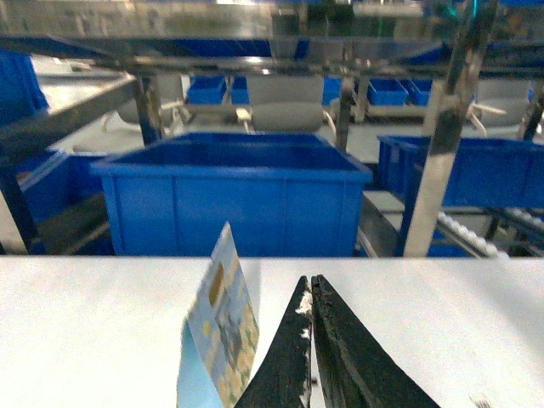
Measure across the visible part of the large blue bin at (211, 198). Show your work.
Real span ≈ 43.2 cm
Edges: (106, 198), (360, 200)
Span in the image = √((360 − 106)² + (200 − 198)²) = 254 px
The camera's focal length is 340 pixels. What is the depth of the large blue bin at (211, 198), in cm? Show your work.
Depth = focal length × real span / span in the image = 340 × 43.2 / 254 = 57.8 cm
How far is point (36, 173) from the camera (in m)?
1.133
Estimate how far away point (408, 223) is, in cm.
53.2
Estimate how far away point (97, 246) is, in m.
0.764
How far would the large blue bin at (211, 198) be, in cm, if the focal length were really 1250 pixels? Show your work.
Depth = focal length × real span / span in the image = 1250 × 43.2 / 254 = 212.6 cm
